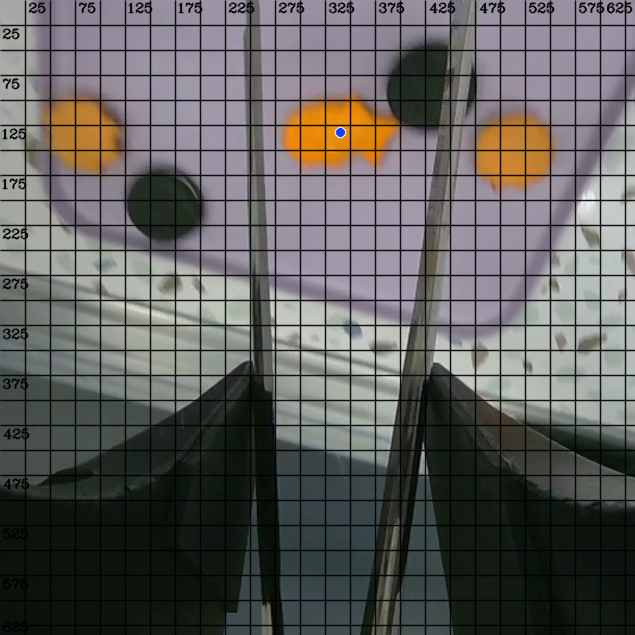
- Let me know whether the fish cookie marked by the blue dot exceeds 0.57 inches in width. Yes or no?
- yes
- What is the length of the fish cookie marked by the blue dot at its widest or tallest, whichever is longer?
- 2.4 inches
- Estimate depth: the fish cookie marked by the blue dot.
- 11.6 inches
